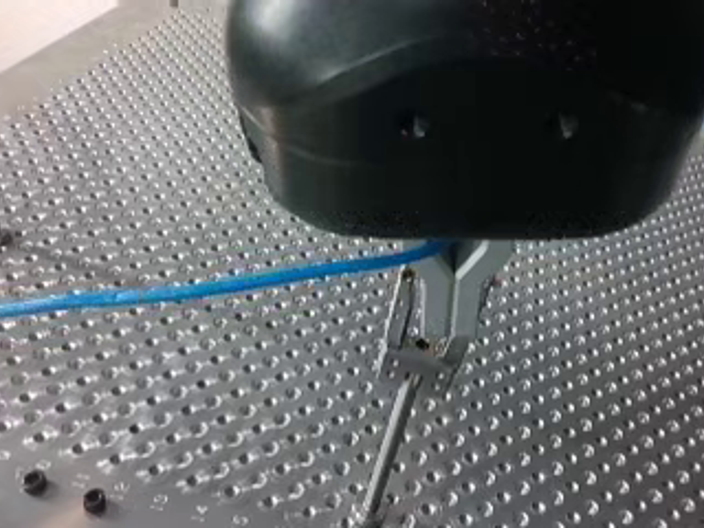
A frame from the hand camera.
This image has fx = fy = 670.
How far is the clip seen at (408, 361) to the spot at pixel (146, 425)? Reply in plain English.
approx 172 millimetres

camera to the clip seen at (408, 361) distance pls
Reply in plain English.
Looks like 263 millimetres.

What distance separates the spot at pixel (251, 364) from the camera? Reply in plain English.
The camera is 410 millimetres from the spot at pixel (251, 364).

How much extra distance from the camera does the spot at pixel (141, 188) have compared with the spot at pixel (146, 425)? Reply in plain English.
by 170 millimetres

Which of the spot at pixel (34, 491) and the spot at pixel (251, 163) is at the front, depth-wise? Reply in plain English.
The spot at pixel (34, 491).

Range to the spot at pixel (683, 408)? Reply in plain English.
Depth: 439 millimetres.

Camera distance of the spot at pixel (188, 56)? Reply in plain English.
733 millimetres from the camera.

